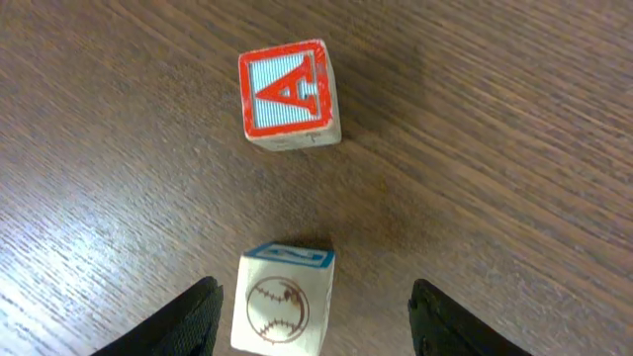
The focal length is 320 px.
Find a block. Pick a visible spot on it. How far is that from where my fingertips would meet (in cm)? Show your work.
Where the fingertips would meet: pixel (312, 294), depth ≈ 9.5 cm
Block: pixel (284, 273), depth ≈ 10.4 cm
Forward = object depth - fingertip depth = 10.4 - 9.5 = 0.9 cm
Right of the fingertips ≈ -0.9 cm
Down from the fingertips ≈ -0.4 cm
Distance = √(forward² + right² + down²) = √(0.9² + (-0.9)² + (-0.4)²) = 1.3 cm
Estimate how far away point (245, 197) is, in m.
0.139
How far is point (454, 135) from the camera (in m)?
0.126
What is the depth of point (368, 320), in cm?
12.7
